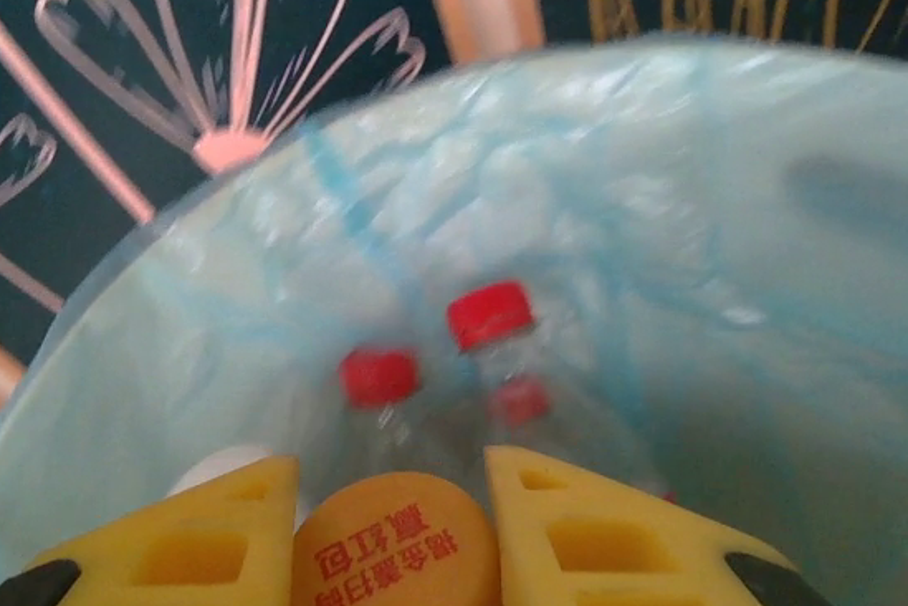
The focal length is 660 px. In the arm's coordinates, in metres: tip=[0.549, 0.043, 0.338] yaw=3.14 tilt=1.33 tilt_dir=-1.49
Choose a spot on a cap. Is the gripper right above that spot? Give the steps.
Cap: at (490, 313)
Going straight down, the gripper lands at: (392, 488)
Offset right in the picture ≈ 0.008 m
Offset up in the picture ≈ 0.105 m
Picture right, in the arm's axes = (cos(yaw), sin(yaw)) = (cos(3.14), sin(3.14)) = (-1.000, 0.002)
Picture up, in the arm's axes = (-sin(yaw), cos(yaw)) = (-0.002, -1.000)
Move = offset right * picture right + offset up * picture up = 0.008 * (-1.000, 0.002) + 0.105 * (-0.002, -1.000) = (-0.008, -0.105) m
Target = tip + move = (0.549, 0.043) + (-0.008, -0.105) = (0.541, -0.062) m
Length of the move = sqrt((-0.008)^2 + (-0.105)^2) = 0.105 m
Lined up (within 0.02 m)? 0.105 >= 0.02, so no
